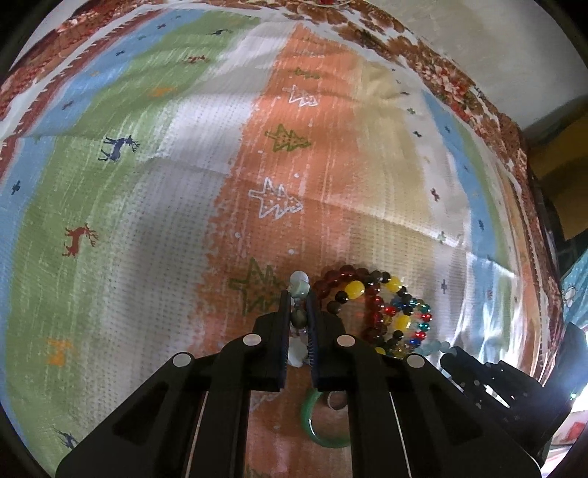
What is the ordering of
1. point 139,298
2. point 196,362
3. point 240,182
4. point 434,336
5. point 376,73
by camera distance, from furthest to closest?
point 376,73
point 434,336
point 240,182
point 139,298
point 196,362

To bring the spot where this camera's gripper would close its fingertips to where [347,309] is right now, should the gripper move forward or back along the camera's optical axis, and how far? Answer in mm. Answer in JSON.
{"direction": "forward", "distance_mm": 33}

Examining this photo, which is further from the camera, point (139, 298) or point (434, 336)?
point (434, 336)

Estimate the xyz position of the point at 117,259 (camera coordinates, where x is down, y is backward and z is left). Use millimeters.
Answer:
(10, -112, 117)

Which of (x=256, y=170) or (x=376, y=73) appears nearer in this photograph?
(x=256, y=170)

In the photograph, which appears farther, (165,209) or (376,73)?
(376,73)

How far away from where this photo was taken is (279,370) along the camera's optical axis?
2.65 inches

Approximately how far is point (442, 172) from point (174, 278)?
35.0 centimetres

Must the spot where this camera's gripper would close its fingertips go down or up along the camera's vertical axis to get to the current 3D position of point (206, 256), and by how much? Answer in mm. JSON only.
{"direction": "up", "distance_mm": 26}

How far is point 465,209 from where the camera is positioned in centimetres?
26.7

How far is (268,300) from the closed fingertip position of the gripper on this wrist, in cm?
2.5

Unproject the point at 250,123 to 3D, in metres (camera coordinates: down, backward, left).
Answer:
(-0.108, -0.182, 0.043)

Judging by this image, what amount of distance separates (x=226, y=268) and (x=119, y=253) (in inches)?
2.99

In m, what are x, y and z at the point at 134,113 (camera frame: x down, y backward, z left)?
(-0.119, -0.141, 0.150)

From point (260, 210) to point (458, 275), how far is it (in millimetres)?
237

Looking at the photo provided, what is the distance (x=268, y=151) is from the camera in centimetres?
18.1

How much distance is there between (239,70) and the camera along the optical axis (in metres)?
0.201

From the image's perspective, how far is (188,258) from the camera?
0.132m

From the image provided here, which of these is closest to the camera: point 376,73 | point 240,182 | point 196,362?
point 196,362

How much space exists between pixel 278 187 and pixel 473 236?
11.32 inches

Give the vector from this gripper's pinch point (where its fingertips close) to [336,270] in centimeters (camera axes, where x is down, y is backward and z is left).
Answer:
(-1.4, -4.0, -2.9)

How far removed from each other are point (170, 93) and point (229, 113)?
7.1cm

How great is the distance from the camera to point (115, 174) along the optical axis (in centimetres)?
12.4

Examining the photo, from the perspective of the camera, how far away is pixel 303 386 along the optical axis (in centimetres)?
13.5

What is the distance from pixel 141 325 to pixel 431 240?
0.272 metres

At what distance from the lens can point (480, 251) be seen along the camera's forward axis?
26.1cm

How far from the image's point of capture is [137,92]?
0.484ft
